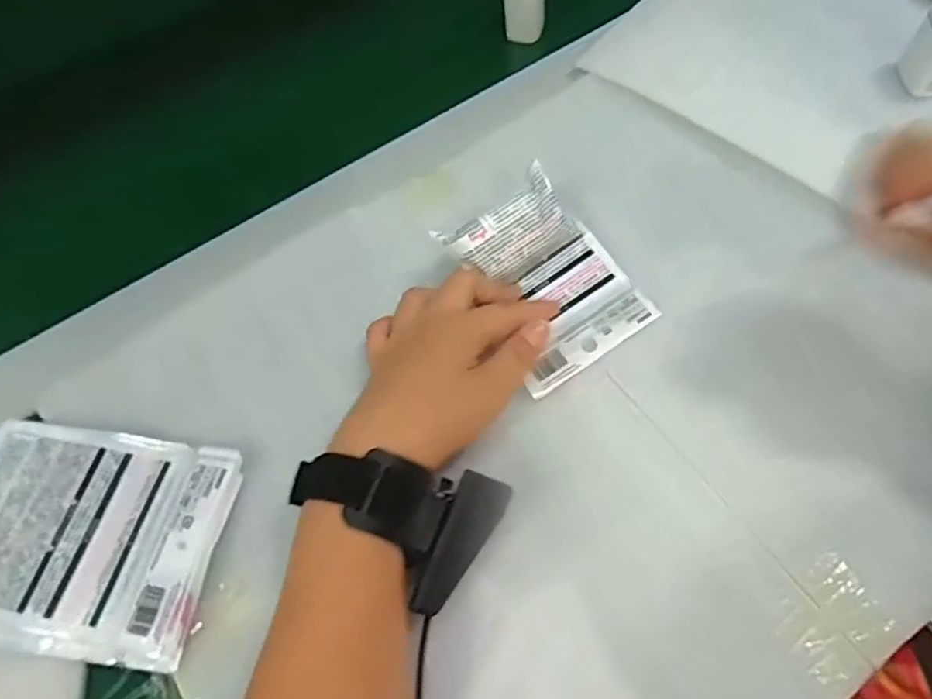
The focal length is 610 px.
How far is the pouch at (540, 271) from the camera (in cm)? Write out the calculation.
Opposite edges: (490, 210), (595, 362)
Real size ≈ 11.5 cm
Size in the image = √((595 - 490)² + (362 - 210)²) = 185 px
Depth = focal length × real size / size in the image = 610 × 11.5 / 185 = 37.9 cm
